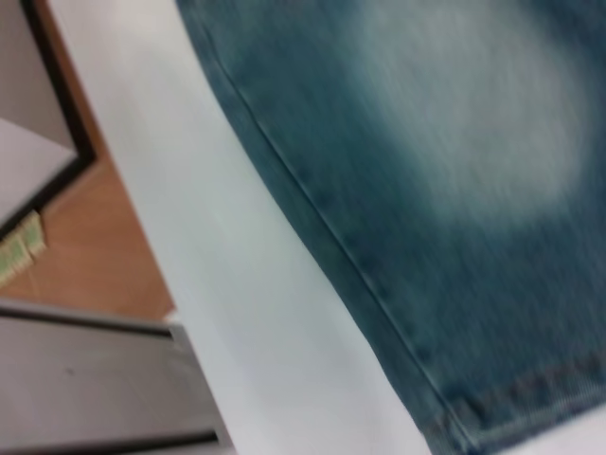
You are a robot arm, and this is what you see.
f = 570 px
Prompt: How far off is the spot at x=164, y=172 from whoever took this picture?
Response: Maybe 37.1 centimetres.

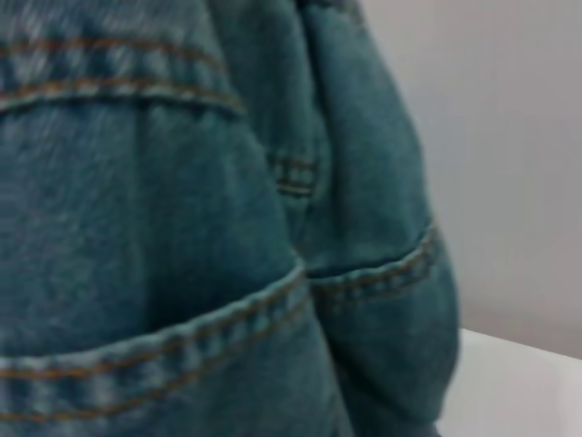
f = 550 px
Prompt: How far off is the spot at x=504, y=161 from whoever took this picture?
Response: Maybe 31.6 centimetres.

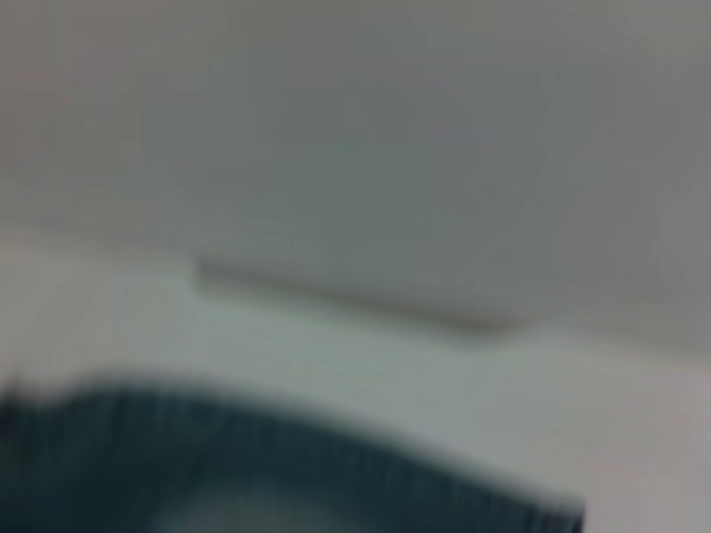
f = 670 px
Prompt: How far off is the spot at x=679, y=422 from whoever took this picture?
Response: Maybe 39.4 centimetres.

